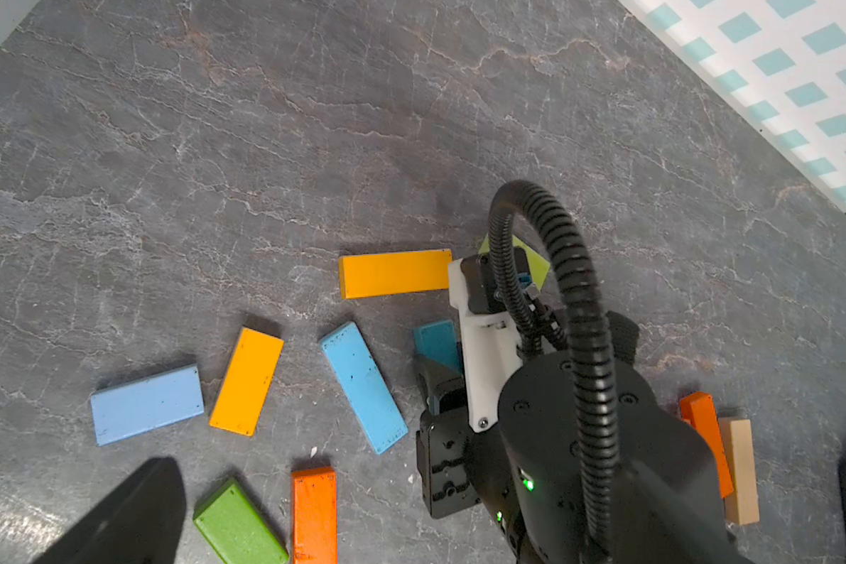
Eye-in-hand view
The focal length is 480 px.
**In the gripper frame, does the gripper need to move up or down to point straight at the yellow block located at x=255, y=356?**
down

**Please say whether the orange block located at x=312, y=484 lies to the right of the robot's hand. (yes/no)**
no

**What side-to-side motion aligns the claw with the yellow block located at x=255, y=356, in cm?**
9.1 cm to the left

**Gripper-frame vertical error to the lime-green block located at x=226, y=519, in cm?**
20.5 cm down

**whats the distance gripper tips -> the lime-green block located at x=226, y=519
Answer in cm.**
26.1 cm

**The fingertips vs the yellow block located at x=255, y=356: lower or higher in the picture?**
lower

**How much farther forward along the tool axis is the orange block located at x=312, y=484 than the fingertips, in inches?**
5.8 in

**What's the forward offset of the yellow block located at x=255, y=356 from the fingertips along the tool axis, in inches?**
7.2 in

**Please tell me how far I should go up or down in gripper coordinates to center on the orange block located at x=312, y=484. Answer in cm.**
20.6 cm down

